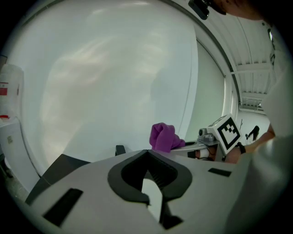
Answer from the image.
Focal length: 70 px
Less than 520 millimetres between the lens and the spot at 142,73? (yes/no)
Yes.

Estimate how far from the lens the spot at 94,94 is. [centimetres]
28.2 centimetres.

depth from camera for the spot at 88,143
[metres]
0.303 metres.

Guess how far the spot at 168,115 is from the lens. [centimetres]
42.9 centimetres.

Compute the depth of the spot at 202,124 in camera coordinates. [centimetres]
67.6 centimetres.

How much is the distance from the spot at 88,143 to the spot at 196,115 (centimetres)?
90.3 centimetres.

